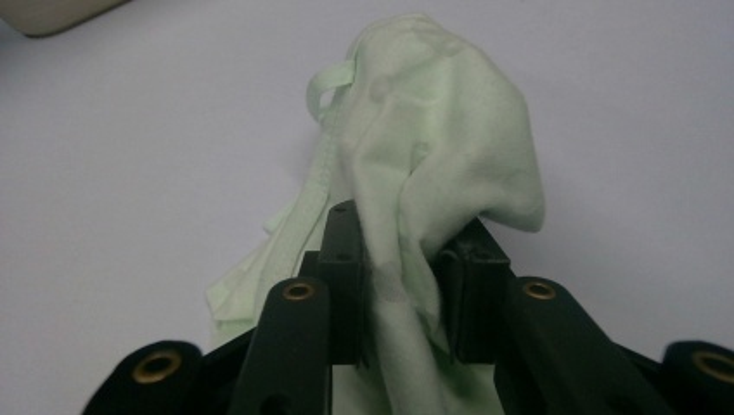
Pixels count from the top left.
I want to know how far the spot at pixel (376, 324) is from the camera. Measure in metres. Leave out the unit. 0.08
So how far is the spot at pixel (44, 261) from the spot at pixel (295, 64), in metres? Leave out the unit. 0.14
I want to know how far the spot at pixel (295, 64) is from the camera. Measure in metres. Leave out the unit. 0.20
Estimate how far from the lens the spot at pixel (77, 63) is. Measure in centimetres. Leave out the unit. 24
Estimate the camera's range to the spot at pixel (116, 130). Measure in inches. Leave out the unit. 7
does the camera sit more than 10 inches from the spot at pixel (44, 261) No.
